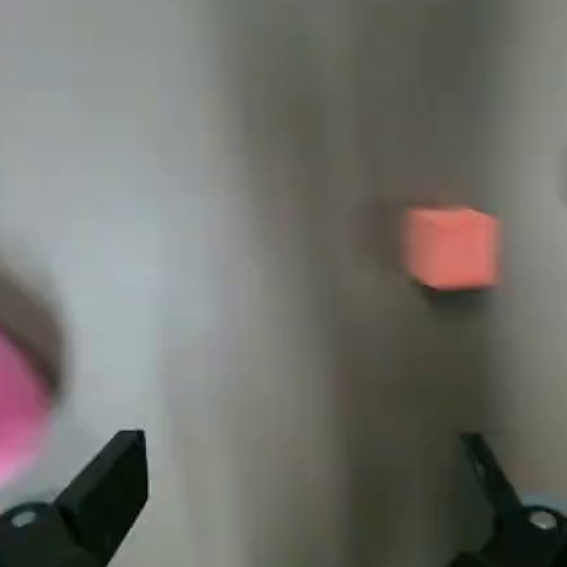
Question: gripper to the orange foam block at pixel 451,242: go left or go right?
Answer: Right

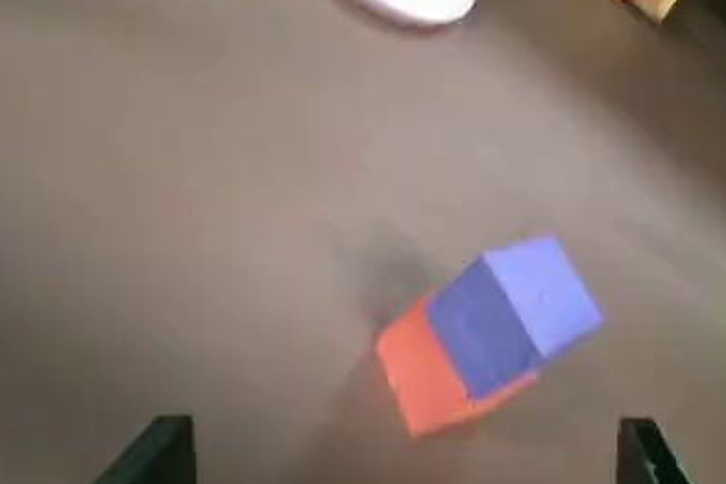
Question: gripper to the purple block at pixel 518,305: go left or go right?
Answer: Right

